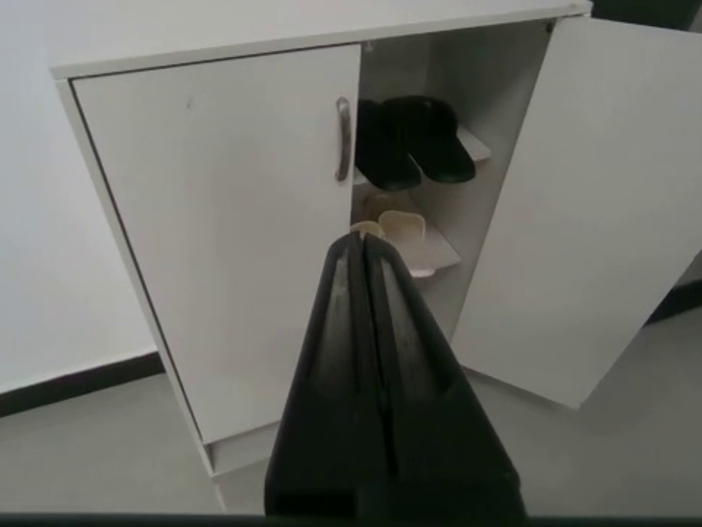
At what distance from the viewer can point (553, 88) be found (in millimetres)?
578

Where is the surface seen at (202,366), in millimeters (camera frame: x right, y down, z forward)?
(-208, 143, 653)

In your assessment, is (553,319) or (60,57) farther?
(553,319)

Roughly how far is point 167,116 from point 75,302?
607mm

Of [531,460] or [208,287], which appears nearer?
[208,287]

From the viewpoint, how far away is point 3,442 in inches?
36.60

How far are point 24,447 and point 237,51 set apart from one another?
0.95m

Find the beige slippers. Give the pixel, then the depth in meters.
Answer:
[405,232], 0.887 meters

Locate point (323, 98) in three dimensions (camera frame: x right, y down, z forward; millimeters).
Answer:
(-27, -160, 466)

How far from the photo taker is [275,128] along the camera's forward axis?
0.46 meters

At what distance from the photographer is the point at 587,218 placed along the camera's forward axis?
0.67 m

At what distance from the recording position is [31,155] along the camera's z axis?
2.194ft

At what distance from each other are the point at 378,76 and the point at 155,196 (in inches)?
19.51

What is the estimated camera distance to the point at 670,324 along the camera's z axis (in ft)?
4.20

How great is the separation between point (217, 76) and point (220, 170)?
0.09 metres

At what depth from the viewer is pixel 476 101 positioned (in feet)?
2.38

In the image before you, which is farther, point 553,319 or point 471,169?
point 553,319

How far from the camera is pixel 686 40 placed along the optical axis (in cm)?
50.4
